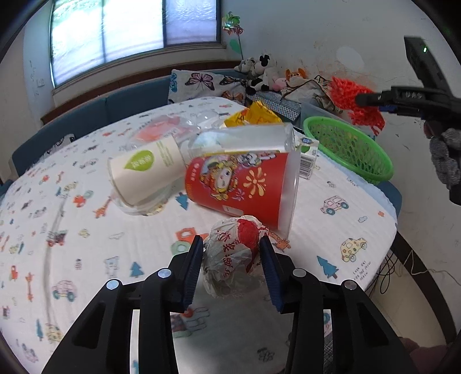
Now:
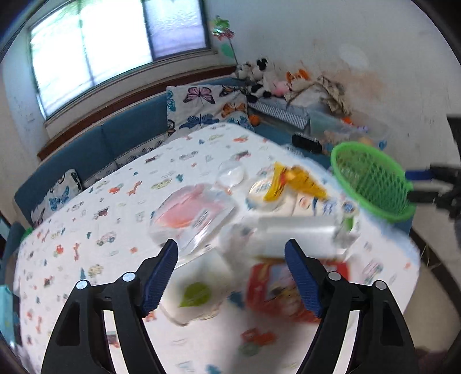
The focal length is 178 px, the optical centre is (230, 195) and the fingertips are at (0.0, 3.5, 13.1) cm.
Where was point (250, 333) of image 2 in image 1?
[186, 231]
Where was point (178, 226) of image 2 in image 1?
[148, 139]
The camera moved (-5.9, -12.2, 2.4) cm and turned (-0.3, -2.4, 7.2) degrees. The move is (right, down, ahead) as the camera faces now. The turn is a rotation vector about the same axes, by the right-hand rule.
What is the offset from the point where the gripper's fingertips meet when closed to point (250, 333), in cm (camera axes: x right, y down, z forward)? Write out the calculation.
Same point in image 1: (186, 231)
Lens distortion: too large to triangulate
Depth ≈ 16.6 cm
Right of the camera ≈ 2.5 cm
Down from the camera ≈ 16.5 cm
From the fingertips = (right, down, depth) - fingertips = (2.5, 16.5, 16.6) - (0.0, 3.5, 13.1) = (2.5, 13.0, 3.5) cm
Between the fingers? no
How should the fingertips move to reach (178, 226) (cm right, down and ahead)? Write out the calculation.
Same point in image 1: (148, 139)
Lens distortion: too large to triangulate
Depth ≈ 24.4 cm
Right of the camera ≈ -7.4 cm
Down from the camera ≈ 4.4 cm
From the fingertips = (right, down, depth) - fingertips = (-7.4, 4.4, 24.4) - (0.0, 3.5, 13.1) = (-7.4, 0.9, 11.3) cm
Between the fingers? no
